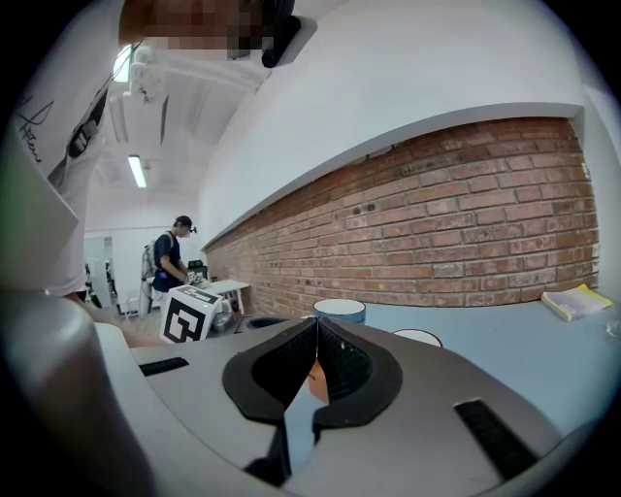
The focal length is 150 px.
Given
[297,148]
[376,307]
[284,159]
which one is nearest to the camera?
[376,307]

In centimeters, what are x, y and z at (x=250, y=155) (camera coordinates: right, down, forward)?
(-55.4, -76.7, 105.0)

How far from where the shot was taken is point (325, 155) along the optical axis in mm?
579

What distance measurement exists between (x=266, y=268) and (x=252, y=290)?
0.45 meters

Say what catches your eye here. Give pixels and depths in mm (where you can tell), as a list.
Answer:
- yellow book [572, 304]
- brick wall [466, 234]
- blue cup [338, 311]: 189 mm
- person [173, 262]

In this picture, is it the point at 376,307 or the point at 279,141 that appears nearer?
the point at 376,307

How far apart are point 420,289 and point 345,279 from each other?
1.131ft

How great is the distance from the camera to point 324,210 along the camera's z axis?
774 millimetres

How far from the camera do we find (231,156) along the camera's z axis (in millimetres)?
1385

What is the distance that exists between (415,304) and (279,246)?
90.6 centimetres

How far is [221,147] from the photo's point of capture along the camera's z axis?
1.72m

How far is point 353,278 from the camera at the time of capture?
2.276 feet

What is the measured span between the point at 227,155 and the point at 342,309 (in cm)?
213.1

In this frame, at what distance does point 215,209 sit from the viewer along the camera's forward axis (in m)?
1.84

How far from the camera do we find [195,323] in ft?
0.39

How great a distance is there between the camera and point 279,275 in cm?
109.9

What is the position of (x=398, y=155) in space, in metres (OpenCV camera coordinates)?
(0.334, -0.378, 0.502)

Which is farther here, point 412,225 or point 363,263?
point 363,263
